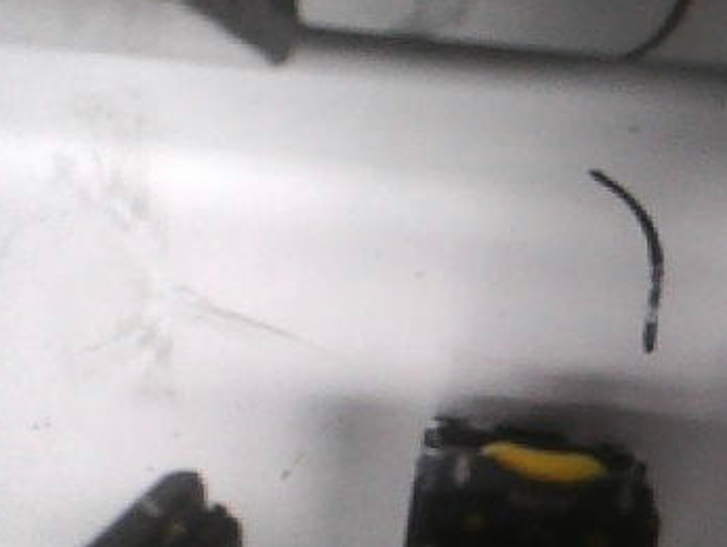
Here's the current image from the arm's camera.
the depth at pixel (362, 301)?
6.1 inches.
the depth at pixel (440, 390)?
6.0 inches.
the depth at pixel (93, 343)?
6.3 inches.
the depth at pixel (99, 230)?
6.2 inches.
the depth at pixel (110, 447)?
6.3 inches.
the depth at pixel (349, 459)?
6.1 inches.
